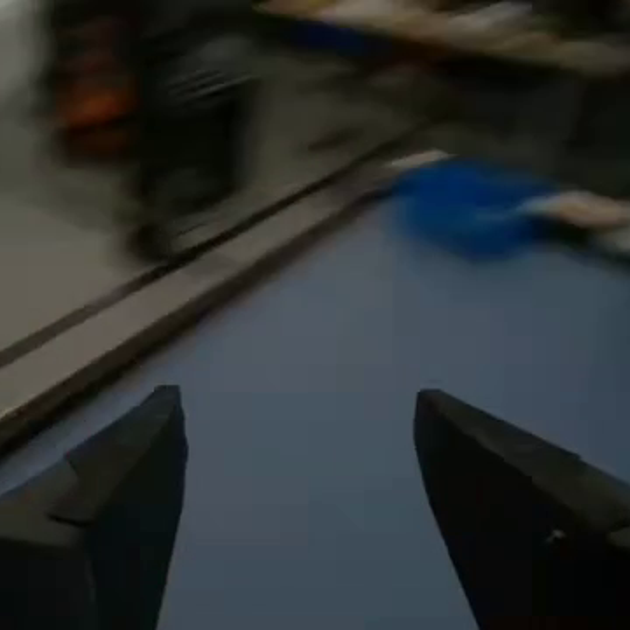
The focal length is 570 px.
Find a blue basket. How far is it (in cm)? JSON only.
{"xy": [459, 195], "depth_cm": 66.3}
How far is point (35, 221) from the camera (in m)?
2.120
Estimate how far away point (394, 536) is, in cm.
34.0
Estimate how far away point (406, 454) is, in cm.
38.8
